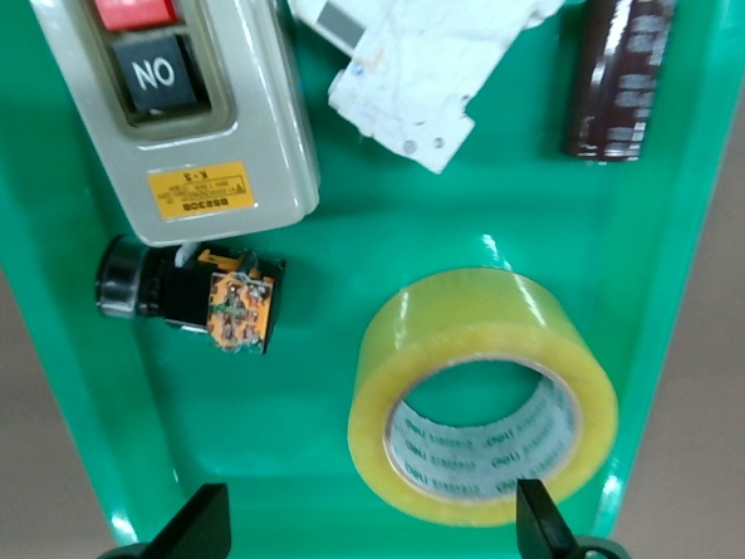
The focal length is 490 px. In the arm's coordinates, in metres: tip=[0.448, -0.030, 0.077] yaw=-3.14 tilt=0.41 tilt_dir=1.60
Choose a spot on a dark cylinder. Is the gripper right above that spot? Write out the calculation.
Dark cylinder: at (621, 74)
Spot straight below the gripper: (378, 417)
Offset right in the picture ~ 0.084 m
Offset up in the picture ~ 0.124 m
Picture right, in the arm's axes = (cos(yaw), sin(yaw)) = (cos(-3.14), sin(-3.14)) = (-1.000, -0.002)
Picture up, in the arm's axes = (-sin(yaw), cos(yaw)) = (0.002, -1.000)
Move = offset right * picture right + offset up * picture up = 0.084 * (-1.000, -0.002) + 0.124 * (0.002, -1.000) = (-0.084, -0.124) m
Goal = tip + move = (0.448, -0.030) + (-0.084, -0.124) = (0.364, -0.154) m
Length of the move = sqrt((-0.084)**2 + (-0.124)**2) = 0.150 m
Lined up (within 0.02 m)? 0.150 >= 0.02, so no
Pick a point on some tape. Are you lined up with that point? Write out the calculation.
Tape: at (484, 396)
Spot straight below the gripper: (378, 417)
Offset right in the picture ~ 0.052 m
Offset up in the picture ~ -0.029 m (measured in the arm's xy plane; from this camera angle, the point appears above the landing spot)
Picture right, in the arm's axes = (cos(yaw), sin(yaw)) = (cos(-3.14), sin(-3.14)) = (-1.000, -0.002)
Picture up, in the arm's axes = (-sin(yaw), cos(yaw)) = (0.002, -1.000)
Move = offset right * picture right + offset up * picture up = 0.052 * (-1.000, -0.002) + (-0.029) * (0.002, -1.000) = (-0.052, 0.029) m
Goal = tip + move = (0.448, -0.030) + (-0.052, 0.029) = (0.396, -0.001) m
Length of the move = sqrt((-0.052)**2 + 0.029**2) = 0.060 m
Lined up (within 0.02 m)? 0.060 >= 0.02, so no
